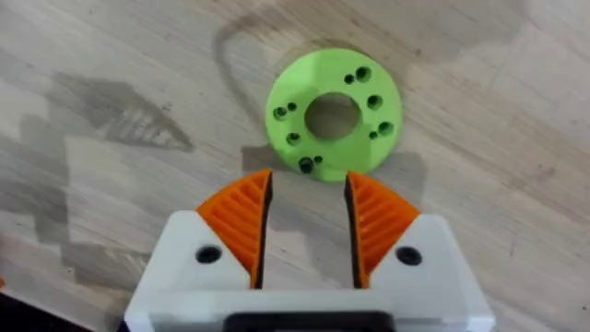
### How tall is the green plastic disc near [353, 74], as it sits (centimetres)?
It's 2.0 centimeters tall.

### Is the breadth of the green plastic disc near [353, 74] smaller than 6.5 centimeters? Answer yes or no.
No.

